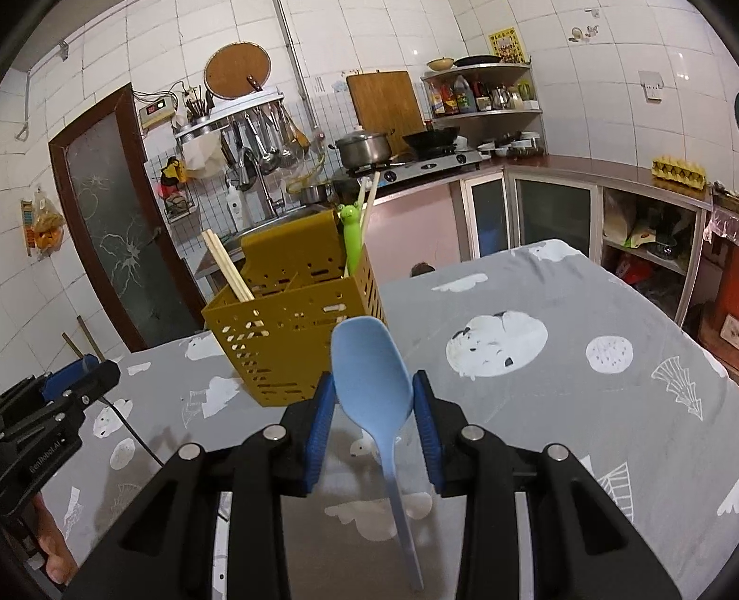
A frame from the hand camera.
Q: Find the depth of the grey patterned tablecloth seen at (583, 417). Answer in cm. Leave out the unit.
A: 17.5
Q: how far away is the light blue spoon seen at (371, 370) from the camera in this shot
Answer in cm. Leave out the unit.
A: 11.0
Q: Camera-to-pixel (592, 215) range in cm? Leave out the unit.
A: 95.0
